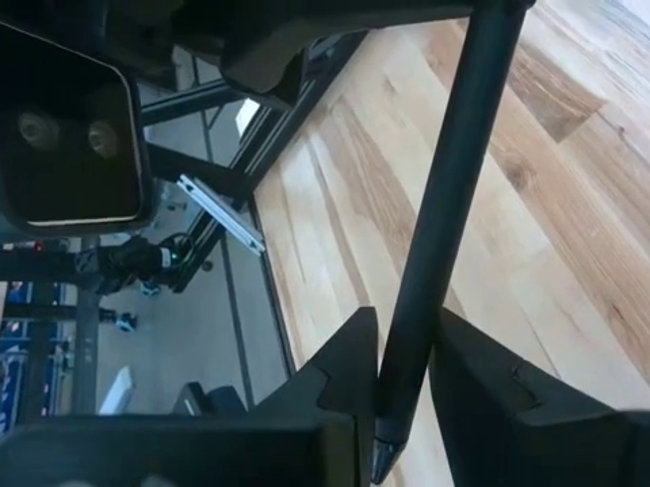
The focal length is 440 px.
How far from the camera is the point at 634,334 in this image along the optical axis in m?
0.25

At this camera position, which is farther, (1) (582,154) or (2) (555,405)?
(1) (582,154)

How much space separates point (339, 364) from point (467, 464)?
0.092ft

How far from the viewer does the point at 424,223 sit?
88 mm

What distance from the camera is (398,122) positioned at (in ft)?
1.47

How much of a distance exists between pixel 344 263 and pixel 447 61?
22.7cm

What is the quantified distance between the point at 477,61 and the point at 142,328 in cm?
371.5

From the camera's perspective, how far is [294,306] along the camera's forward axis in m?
0.54

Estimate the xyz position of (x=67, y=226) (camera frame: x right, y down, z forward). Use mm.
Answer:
(-57, -4, 101)

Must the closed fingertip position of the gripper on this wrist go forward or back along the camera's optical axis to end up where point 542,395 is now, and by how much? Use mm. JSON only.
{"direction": "back", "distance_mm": 48}

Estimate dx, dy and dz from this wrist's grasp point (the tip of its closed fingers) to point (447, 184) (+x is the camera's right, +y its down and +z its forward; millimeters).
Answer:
(5, -31, -23)

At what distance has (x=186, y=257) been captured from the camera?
0.80 metres

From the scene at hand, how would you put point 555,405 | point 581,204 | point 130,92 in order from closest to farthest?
point 555,405 < point 130,92 < point 581,204

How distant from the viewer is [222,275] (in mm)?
2485

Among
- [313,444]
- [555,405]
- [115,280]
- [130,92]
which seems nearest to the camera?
[313,444]

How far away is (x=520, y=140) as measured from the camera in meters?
0.33

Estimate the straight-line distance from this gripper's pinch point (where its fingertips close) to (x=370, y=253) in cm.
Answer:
34.0

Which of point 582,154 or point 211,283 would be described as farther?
point 211,283

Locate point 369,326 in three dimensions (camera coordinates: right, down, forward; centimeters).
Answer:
(0.9, 1.8, 9.2)

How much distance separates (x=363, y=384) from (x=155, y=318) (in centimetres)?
346.0

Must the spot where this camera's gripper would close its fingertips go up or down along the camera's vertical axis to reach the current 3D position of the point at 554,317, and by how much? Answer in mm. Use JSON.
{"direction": "down", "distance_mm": 31}

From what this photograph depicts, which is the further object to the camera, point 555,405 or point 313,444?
point 555,405

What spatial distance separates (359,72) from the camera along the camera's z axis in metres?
0.52

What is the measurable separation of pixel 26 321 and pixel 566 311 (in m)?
3.93

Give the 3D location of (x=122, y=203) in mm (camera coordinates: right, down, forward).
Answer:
(-52, -10, 116)

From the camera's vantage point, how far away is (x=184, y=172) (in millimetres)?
623

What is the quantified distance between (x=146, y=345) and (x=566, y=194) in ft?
11.18
